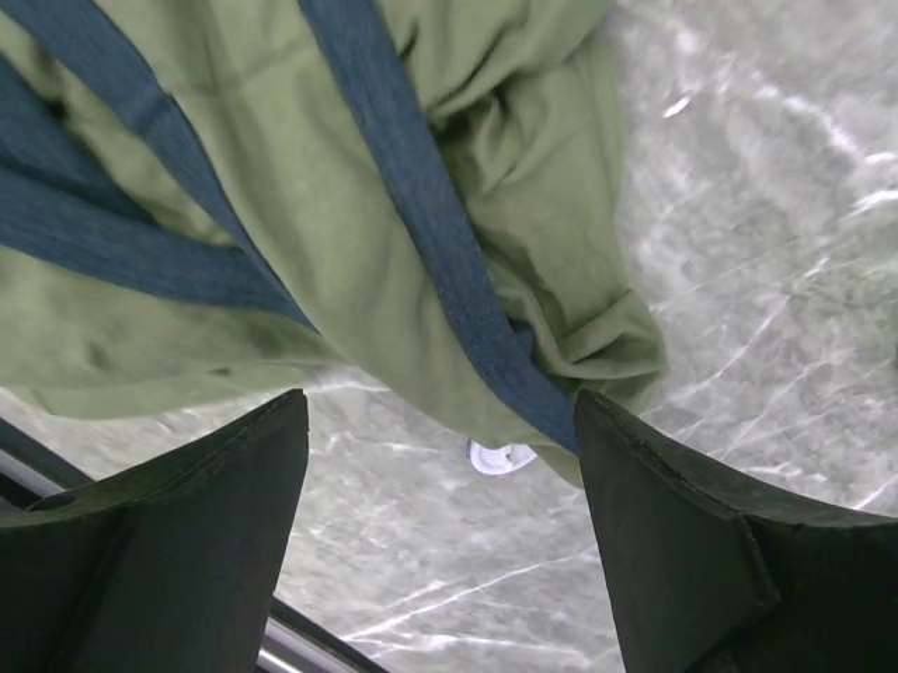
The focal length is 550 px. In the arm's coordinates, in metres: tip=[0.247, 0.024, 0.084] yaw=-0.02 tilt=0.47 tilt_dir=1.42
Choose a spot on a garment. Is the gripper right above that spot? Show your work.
Garment: at (512, 77)
Spot straight below the gripper: (438, 361)
Offset right in the image ≈ 0.021 m
Offset up in the image ≈ 0.080 m
Image right, in the arm's axes = (cos(yaw), sin(yaw)) = (cos(-0.02), sin(-0.02)) = (1.000, -0.020)
Image up, in the arm's axes = (-sin(yaw), cos(yaw)) = (0.020, 1.000)
Move = offset right × image right + offset up × image up = 0.021 × (1.000, -0.020) + 0.080 × (0.020, 1.000) = (0.023, 0.080) m
Target = tip + move = (0.247, 0.024) + (0.023, 0.080) = (0.270, 0.104) m
Length of the move = √(0.023² + 0.080²) = 0.083 m
Lined up (within 0.02 m)? 0.083 ≥ 0.02, so no
